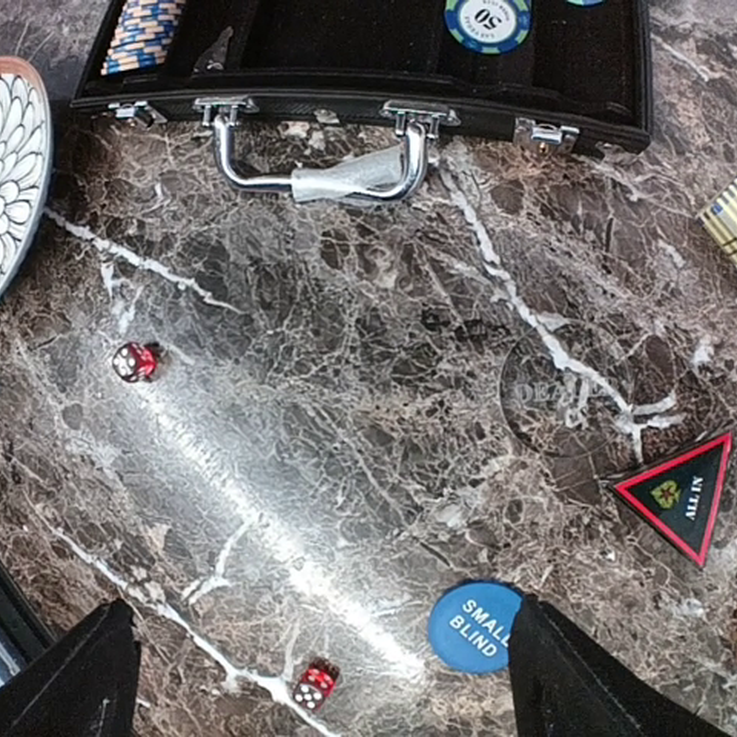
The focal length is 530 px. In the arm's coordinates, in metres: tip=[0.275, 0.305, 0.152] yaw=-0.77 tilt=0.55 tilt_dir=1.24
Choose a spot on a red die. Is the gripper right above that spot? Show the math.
Red die: pixel (317, 682)
Spot straight below the gripper: (404, 500)
Offset right in the picture ≈ -0.039 m
Offset up in the picture ≈ -0.093 m
Picture right, in the arm's axes = (cos(yaw), sin(yaw)) = (cos(-0.77), sin(-0.77)) = (0.718, -0.696)
Picture up, in the arm's axes = (-sin(yaw), cos(yaw)) = (0.696, 0.718)
Move = offset right × picture right + offset up × picture up = -0.039 × (0.718, -0.696) + (-0.093) × (0.696, 0.718) = (-0.093, -0.040) m
New position = tip + move = (0.275, 0.305) + (-0.093, -0.040) = (0.182, 0.265) m
Distance to move = √((-0.093)² + (-0.040)²) = 0.101 m
Lined up (within 0.02 m)? 0.101 ≥ 0.02, so no
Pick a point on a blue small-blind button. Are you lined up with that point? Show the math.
Blue small-blind button: pixel (475, 627)
Spot straight below the gripper: (404, 500)
Offset right in the picture ≈ 0.034 m
Offset up in the picture ≈ -0.060 m
Picture right, in the arm's axes = (cos(yaw), sin(yaw)) = (cos(-0.77), sin(-0.77)) = (0.718, -0.696)
Picture up, in the arm's axes = (-sin(yaw), cos(yaw)) = (0.696, 0.718)
Move = offset right × picture right + offset up × picture up = 0.034 × (0.718, -0.696) + (-0.060) × (0.696, 0.718) = (-0.017, -0.067) m
New position = tip + move = (0.275, 0.305) + (-0.017, -0.067) = (0.258, 0.238) m
Distance to move = √((-0.017)² + (-0.067)²) = 0.069 m
Lined up (within 0.02 m)? 0.069 ≥ 0.02, so no
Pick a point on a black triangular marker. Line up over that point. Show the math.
Black triangular marker: pixel (682, 489)
Spot straight below the gripper: (404, 500)
Offset right in the picture ≈ 0.125 m
Offset up in the picture ≈ 0.005 m
Picture right, in the arm's axes = (cos(yaw), sin(yaw)) = (cos(-0.77), sin(-0.77)) = (0.718, -0.696)
Picture up, in the arm's axes = (-sin(yaw), cos(yaw)) = (0.696, 0.718)
Move = offset right × picture right + offset up × picture up = 0.125 × (0.718, -0.696) + 0.005 × (0.696, 0.718) = (0.093, -0.083) m
New position = tip + move = (0.275, 0.305) + (0.093, -0.083) = (0.368, 0.222) m
Distance to move = √(0.093² + (-0.083)²) = 0.125 m
Lined up before moving (within 0.02 m)? 0.125 ≥ 0.02, so no
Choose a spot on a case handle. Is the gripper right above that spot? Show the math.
Case handle: pixel (324, 177)
Spot straight below the gripper: (404, 500)
Offset right in the picture ≈ -0.033 m
Offset up in the picture ≈ 0.146 m
Picture right, in the arm's axes = (cos(yaw), sin(yaw)) = (cos(-0.77), sin(-0.77)) = (0.718, -0.696)
Picture up, in the arm's axes = (-sin(yaw), cos(yaw)) = (0.696, 0.718)
Move = offset right × picture right + offset up × picture up = -0.033 × (0.718, -0.696) + 0.146 × (0.696, 0.718) = (0.078, 0.128) m
New position = tip + move = (0.275, 0.305) + (0.078, 0.128) = (0.353, 0.433) m
Distance to move = √(0.078² + 0.128²) = 0.150 m
Lined up (within 0.02 m)? 0.150 ≥ 0.02, so no
